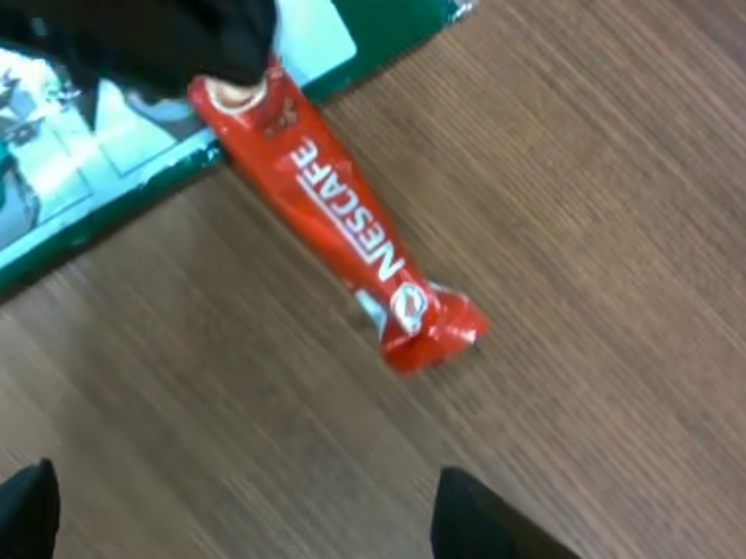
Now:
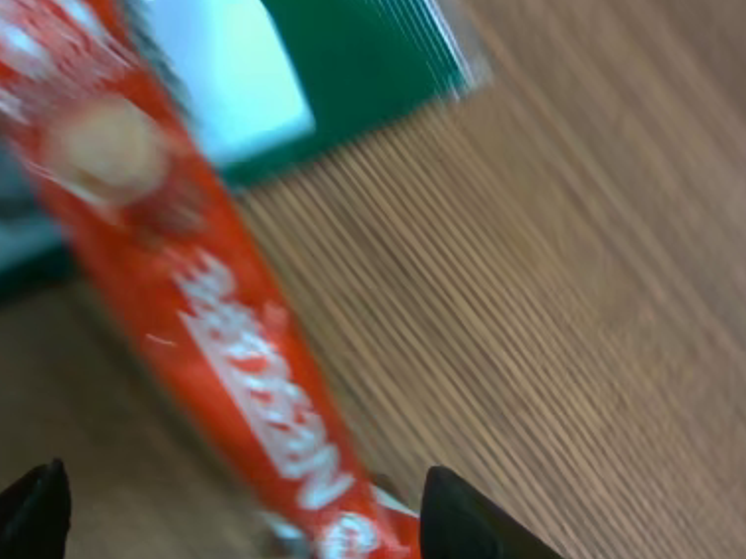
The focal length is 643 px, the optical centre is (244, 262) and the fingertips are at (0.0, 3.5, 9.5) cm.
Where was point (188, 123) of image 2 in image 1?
[279, 61]
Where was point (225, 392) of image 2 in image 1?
[322, 215]
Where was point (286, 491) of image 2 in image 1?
[366, 272]
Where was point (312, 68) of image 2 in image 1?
[352, 14]
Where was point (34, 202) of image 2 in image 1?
[195, 119]
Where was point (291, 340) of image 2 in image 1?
[357, 181]
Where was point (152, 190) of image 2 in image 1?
[263, 103]
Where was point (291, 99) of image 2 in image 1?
[342, 38]
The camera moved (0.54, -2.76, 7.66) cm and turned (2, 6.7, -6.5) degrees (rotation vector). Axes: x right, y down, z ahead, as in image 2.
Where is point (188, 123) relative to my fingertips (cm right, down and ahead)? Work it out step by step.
Match in image 1: (279, 61)
Lens distortion: small
With the camera's turn undone = (279, 61) rotated by (-2, -6.7, 6.5) degrees = (225, 87)
Shift in x = 225 − 188 = 37 px
Pixels from centre = 225 − 244 = -19 px
Depth = (focal length × move right − pixels from centre × move ahead) ÷ shift = (643 × 0.54 − (-19) × 7.66) ÷ 37 = (347.22 − (-145.54)) ÷ 37 = 492.76 ÷ 37 = 13.3 cm
Right of the camera = (x − centre x) × depth ÷ focal length = (188 − 244) × 13.3 ÷ 643 = -1.2 cm
Down from the camera = (y − centre y) × depth ÷ focal length = (123 − 262) × 13.3 ÷ 643 = -2.9 cm
Offset = (right, down, depth) − fingertips = (-1.2, -2.9, 13.3) − (0.0, 3.5, 9.5) = (-1.2, -6.4, 3.8) cm
Would the fingertips close on that exact spot? no
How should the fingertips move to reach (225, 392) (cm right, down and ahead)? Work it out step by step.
Match in image 1: (322, 215)
Lens distortion: small
With the camera's turn undone = (322, 215) rotated by (-2, -6.7, 6.5) degrees = (250, 243)
Shift in y = 243 − 392 = -149 px
Pixels from centre = 243 − 262 = -19 px
Depth = (focal length × move down − pixels from centre × move ahead) ÷ shift = (643 × (-2.76) − (-19) × 7.66) ÷ (-149) = (-1774.68 − (-145.54)) ÷ (-149) = -1629.14 ÷ (-149) = 10.9 cm
Right of the camera = (x − centre x) × depth ÷ focal length = (225 − 244) × 10.9 ÷ 643 = -0.3 cm
Down from the camera = (y − centre y) × depth ÷ focal length = (392 − 262) × 10.9 ÷ 643 = 2.2 cm
Offset = (right, down, depth) − fingertips = (-0.3, 2.2, 10.9) − (0.0, 3.5, 9.5) = (-0.3, -1.3, 1.4) cm
Would the fingertips close on that exact spot? no
